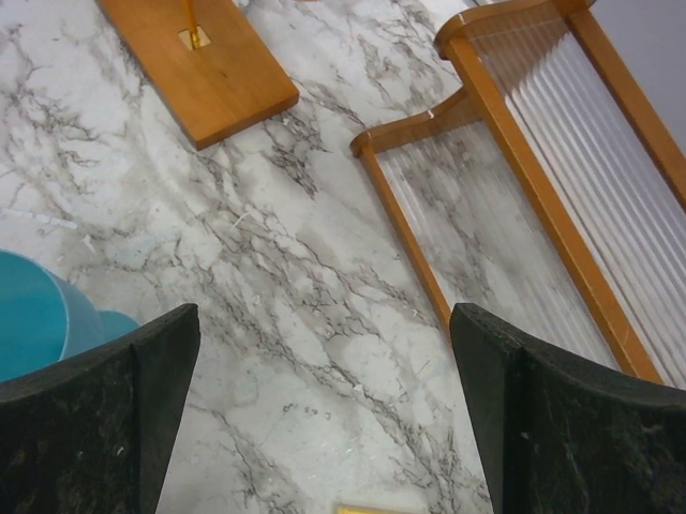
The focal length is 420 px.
The range from the camera to the spot at (x=258, y=207) is 41 cm.
In camera coordinates, the spot at (x=311, y=398) has a depth of 37 cm.
The picture puts the spot at (x=54, y=49) at a depth of 42 cm.
Of the spot at (x=668, y=321) and the spot at (x=244, y=326), the more remote from the camera is the spot at (x=668, y=321).
The camera is separated from the spot at (x=108, y=75) by 42 cm.
Measured from the camera, the spot at (x=374, y=314) is 41 cm away.
